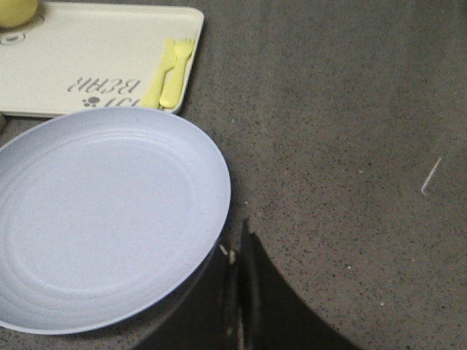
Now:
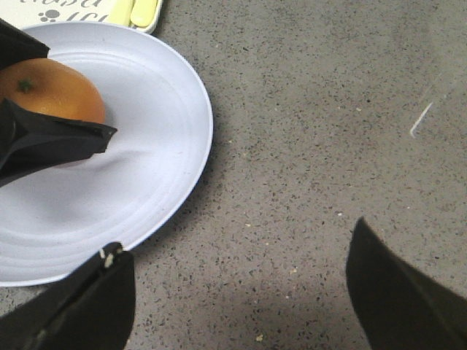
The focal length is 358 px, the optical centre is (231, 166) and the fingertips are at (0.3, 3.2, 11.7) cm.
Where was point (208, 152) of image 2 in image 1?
[227, 213]
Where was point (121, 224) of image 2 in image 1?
[150, 278]
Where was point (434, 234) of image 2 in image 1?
[439, 285]
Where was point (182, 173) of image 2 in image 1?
[204, 231]
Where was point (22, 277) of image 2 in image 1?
[65, 326]
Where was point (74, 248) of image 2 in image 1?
[108, 300]
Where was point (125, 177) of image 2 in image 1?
[154, 236]
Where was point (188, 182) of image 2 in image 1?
[209, 239]
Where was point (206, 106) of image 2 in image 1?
[225, 174]
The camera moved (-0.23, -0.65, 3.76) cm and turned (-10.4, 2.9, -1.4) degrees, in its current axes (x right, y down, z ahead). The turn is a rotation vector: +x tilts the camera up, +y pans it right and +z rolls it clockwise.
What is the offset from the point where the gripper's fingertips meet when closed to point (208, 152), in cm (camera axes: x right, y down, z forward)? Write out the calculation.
Same point in image 1: (227, 213)
Lens distortion: small
Corrected for the turn = (227, 213) rotated by (10.4, -2.9, 1.4) degrees = (209, 147)
Shift in y = 147 - 152 = -5 px, too small to triangulate
Depth by eye ≈ 25.0 cm
Right of the camera = (x - centre x) × depth / focal length = (208 - 231) × 25.0 / 358 = -1.6 cm
Down from the camera = (y - centre y) × depth / focal length = (152 - 166) × 25.0 / 358 = -1.0 cm
Offset = (right, down, depth) - fingertips = (-1.6, -1.0, 25.0) - (0.3, 3.2, 11.7) = (-1.9, -4.2, 13.3) cm
Between the fingers? no
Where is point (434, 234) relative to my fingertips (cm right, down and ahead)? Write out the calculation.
Same point in image 1: (439, 285)
Lens distortion: small
Corrected for the turn = (439, 285) rotated by (10.4, -2.9, 1.4) degrees = (405, 218)
Shift in x = 405 - 434 = -29 px
Pixels from centre = 405 - 231 = 174 px
Depth = (focal length × move right - pixels from centre × move ahead) / shift = (358 × (-0.23) - 174 × 3.76) / (-29) = (-82.34 - 654.24) / (-29) = -736.58 / (-29) = 25.4 cm
Right of the camera ≈ 14.2 cm
Down from the camera ≈ 4.8 cm
Offset = (right, down, depth) - fingertips = (14.2, 4.8, 25.4) - (0.3, 3.2, 11.7) = (13.9, 1.6, 13.7) cm
Between the fingers? no
